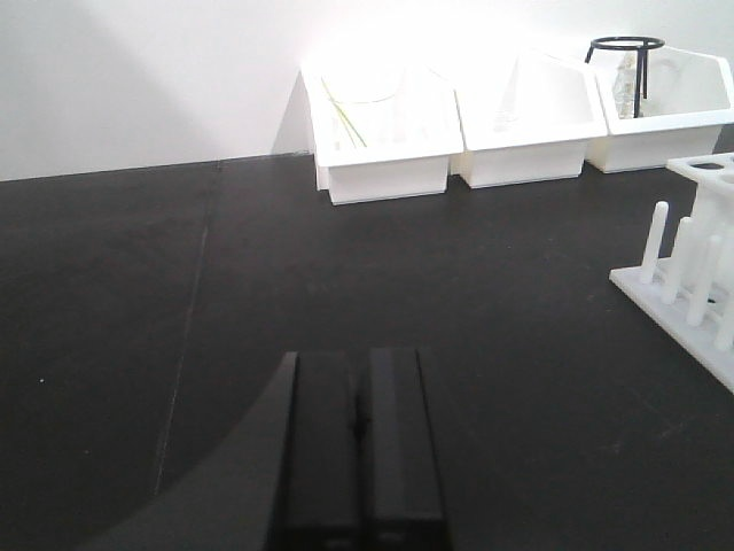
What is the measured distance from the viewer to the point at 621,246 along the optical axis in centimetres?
50.8

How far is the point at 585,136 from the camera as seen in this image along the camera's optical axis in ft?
2.00

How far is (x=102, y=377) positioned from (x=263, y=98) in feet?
1.59

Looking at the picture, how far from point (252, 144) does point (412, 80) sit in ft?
0.78

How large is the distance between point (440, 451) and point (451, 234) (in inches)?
18.67

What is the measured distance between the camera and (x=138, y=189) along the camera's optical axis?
71.0 cm

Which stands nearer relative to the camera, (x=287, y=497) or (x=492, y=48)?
(x=287, y=497)

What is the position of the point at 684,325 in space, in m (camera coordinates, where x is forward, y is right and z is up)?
(0.388, 0.225, -0.051)

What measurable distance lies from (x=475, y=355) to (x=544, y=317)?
0.232 ft

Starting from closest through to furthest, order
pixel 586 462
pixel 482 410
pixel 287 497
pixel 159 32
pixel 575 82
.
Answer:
1. pixel 287 497
2. pixel 586 462
3. pixel 482 410
4. pixel 575 82
5. pixel 159 32

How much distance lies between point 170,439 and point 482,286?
0.26 meters

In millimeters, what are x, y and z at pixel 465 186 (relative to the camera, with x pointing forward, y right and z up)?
(652, 128, 74)

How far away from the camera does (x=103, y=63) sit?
727 mm

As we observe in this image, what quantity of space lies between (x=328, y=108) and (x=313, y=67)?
0.528 feet

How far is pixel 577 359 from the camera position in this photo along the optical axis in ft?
1.23

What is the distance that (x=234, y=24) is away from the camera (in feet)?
2.39

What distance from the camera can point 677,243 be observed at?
1.285 ft

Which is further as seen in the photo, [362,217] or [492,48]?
[492,48]

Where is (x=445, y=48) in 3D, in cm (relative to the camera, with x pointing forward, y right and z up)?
(77.8, 12.6, 27.7)

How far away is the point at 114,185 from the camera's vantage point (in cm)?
73.3

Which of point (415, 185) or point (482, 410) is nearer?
point (482, 410)

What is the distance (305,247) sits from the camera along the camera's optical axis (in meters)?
0.55

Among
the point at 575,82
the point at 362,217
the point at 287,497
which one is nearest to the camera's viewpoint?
the point at 287,497
